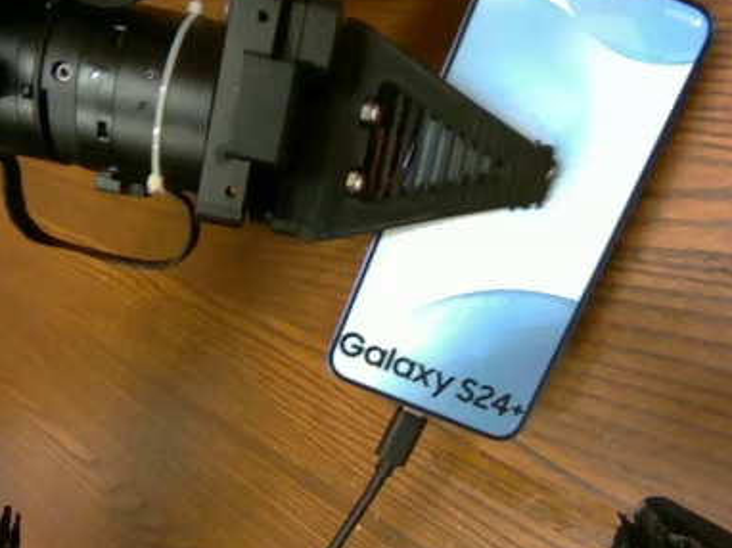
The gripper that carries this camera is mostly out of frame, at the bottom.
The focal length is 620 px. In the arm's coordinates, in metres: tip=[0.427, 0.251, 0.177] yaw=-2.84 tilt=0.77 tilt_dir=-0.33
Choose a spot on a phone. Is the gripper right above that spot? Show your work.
Phone: at (579, 45)
Spot straight below the gripper: (623, 389)
Gap right in the picture ≈ -0.003 m
Gap up in the picture ≈ 0.117 m
Picture right, in the arm's axes = (cos(yaw), sin(yaw)) = (cos(-2.84), sin(-2.84)) = (-0.955, -0.297)
Picture up, in the arm's axes = (-sin(yaw), cos(yaw)) = (0.297, -0.955)
Move = gap right × picture right + gap up × picture up = -0.003 × (-0.955, -0.297) + 0.117 × (0.297, -0.955) = (0.038, -0.111) m
Target = tip + move = (0.427, 0.251) + (0.038, -0.111) = (0.465, 0.140) m
Length of the move = √(0.038² + (-0.111)²) = 0.117 m
Lined up (within 0.02 m)? 0.117 ≥ 0.02, so no
